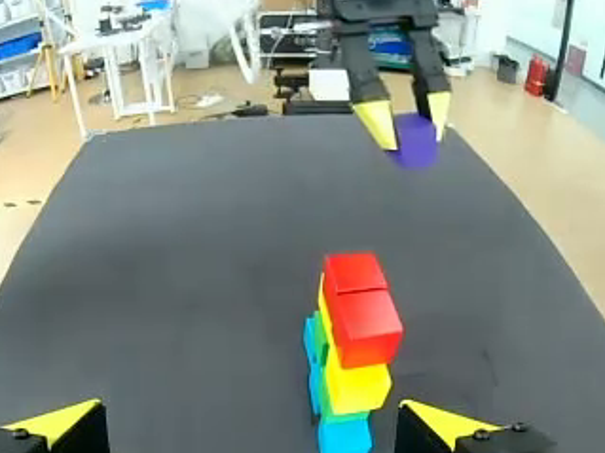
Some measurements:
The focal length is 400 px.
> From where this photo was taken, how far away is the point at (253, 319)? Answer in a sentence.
The distance between the lens and the point at (253, 319) is 13.7 inches.
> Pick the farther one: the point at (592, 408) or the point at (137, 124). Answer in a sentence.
From the camera's viewpoint, the farther of the point at (592, 408) and the point at (137, 124) is the point at (137, 124).
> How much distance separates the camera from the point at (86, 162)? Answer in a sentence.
In camera coordinates, the point at (86, 162) has a depth of 22.9 inches.
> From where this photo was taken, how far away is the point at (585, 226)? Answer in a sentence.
From the lens, the point at (585, 226) is about 74.6 inches away.
